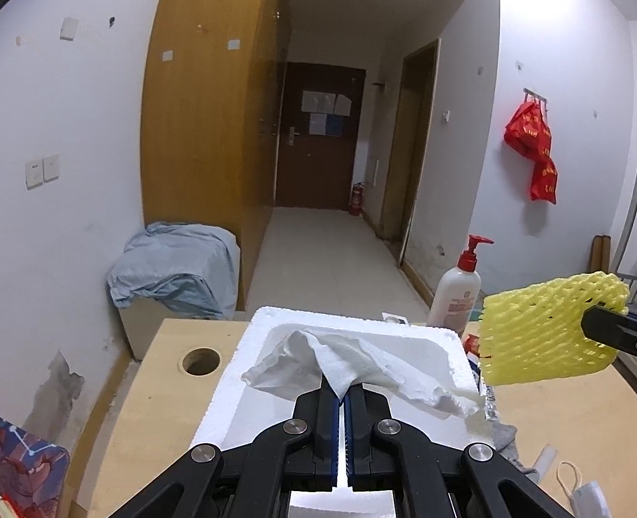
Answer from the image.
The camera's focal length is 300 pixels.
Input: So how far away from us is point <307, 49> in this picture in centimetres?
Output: 319 cm
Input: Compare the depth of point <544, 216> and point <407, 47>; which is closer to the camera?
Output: point <544, 216>
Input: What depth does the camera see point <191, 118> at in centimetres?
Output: 129 cm
